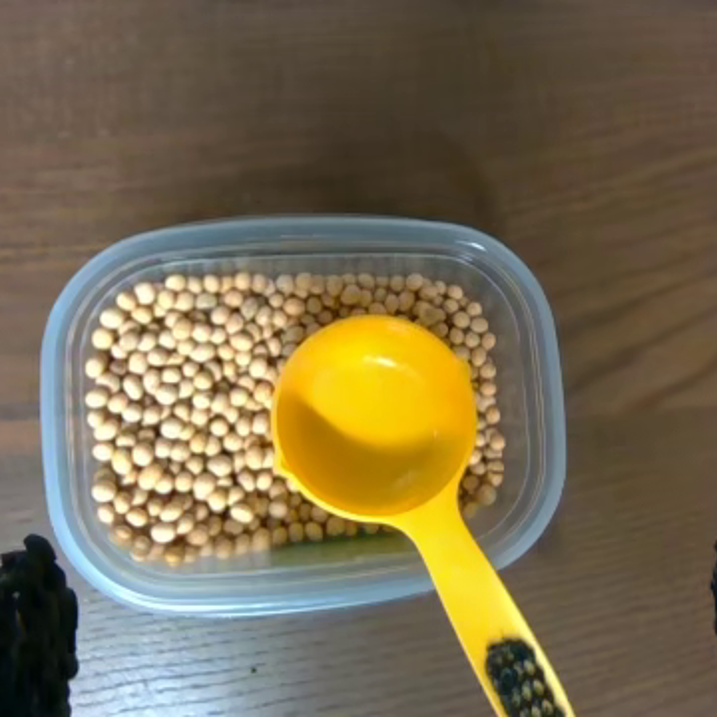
**Let me know the depth of the yellow scoop at [387, 449]. [centimetres] Digits only.**
21.1

